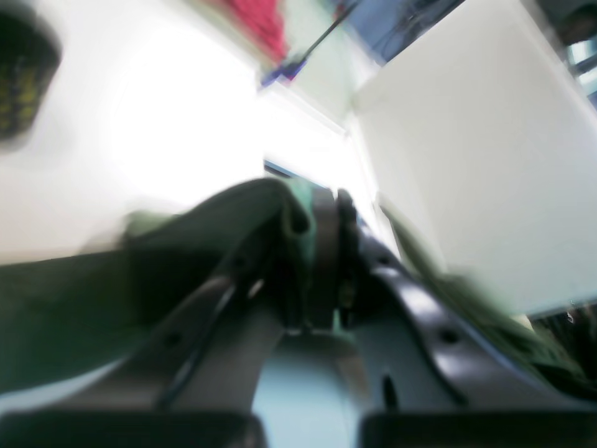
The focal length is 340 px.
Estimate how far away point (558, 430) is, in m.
0.039
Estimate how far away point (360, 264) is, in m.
0.088
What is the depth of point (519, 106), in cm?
71.4
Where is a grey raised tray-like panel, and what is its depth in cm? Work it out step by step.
Position in the image: (502, 155)
Opposite edges: (419, 38), (580, 304)
Span in the image = √((580 − 419)² + (304 − 38)²) = 311 px
Physical span ≈ 71.6 cm
Distance = focal length × physical span ÷ span in the image = 340 × 71.6 ÷ 311 = 78.3 cm
